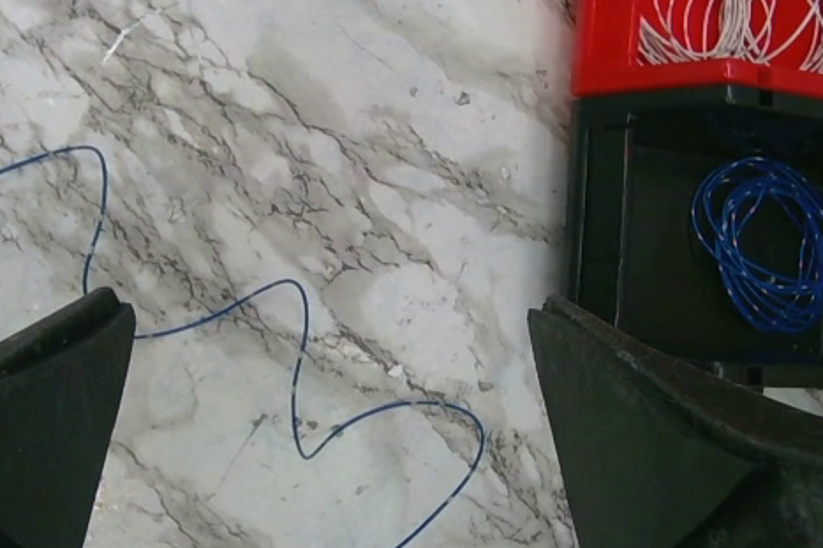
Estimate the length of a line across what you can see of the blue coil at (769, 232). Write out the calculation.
Real size ~ 9.3 cm
Edge pixels: (731, 162), (817, 320)
Size in the image = sqrt((817 - 731)**2 + (320 - 162)**2) = 180 px
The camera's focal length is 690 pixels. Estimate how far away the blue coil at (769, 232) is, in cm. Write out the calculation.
Depth = focal length * real size / size in the image = 690 * 9.3 / 180 = 35.7 cm
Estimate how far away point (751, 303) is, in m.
0.34
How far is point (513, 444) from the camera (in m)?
0.33
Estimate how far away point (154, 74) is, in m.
0.30
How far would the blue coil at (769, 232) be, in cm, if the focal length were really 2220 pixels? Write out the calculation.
Depth = focal length * real size / size in the image = 2220 * 9.3 / 180 = 114.7 cm
